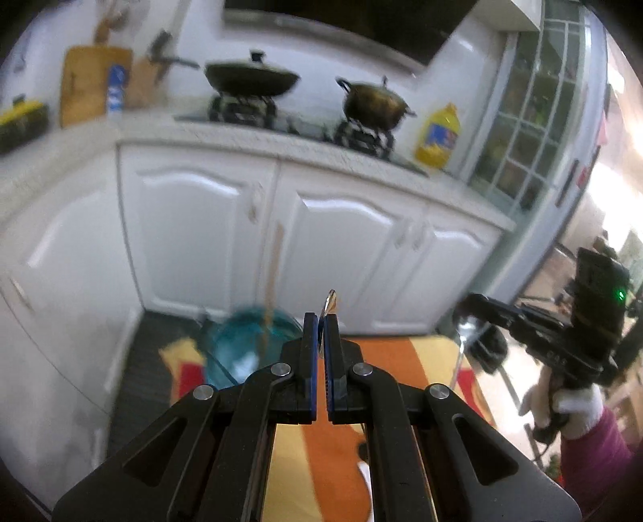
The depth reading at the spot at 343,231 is 71 centimeters.
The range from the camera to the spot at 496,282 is 86 centimeters.
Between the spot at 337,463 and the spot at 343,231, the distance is 58 centimeters.
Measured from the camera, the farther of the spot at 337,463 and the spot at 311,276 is the spot at 311,276.
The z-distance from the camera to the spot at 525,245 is 73 centimeters.
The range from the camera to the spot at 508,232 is 81 centimeters.
